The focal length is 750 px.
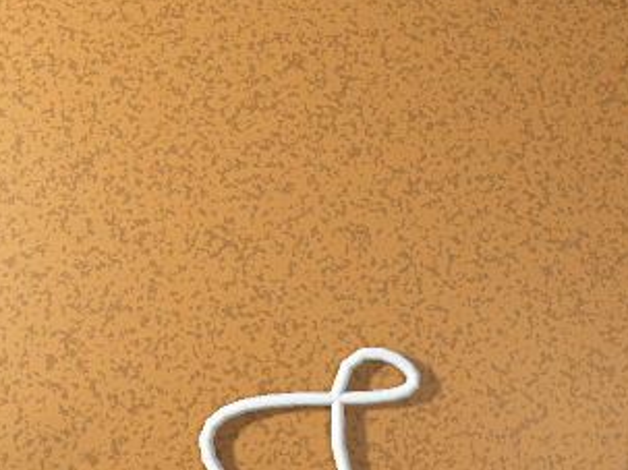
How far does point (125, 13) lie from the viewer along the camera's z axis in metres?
0.349

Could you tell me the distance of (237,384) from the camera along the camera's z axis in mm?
312

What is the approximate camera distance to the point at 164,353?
313 mm

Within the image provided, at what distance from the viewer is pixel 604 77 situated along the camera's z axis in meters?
0.354

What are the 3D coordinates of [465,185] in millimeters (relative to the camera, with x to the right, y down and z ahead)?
(69, -23, 338)

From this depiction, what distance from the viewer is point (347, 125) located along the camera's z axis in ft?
1.121

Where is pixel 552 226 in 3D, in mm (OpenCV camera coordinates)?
(107, -4, 335)

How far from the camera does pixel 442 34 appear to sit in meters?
0.355

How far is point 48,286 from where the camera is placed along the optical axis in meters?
0.317

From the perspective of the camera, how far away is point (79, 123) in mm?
335

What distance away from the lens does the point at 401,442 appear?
30.9 centimetres

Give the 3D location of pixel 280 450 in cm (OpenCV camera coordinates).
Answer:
(-1.4, 8.9, 30.6)
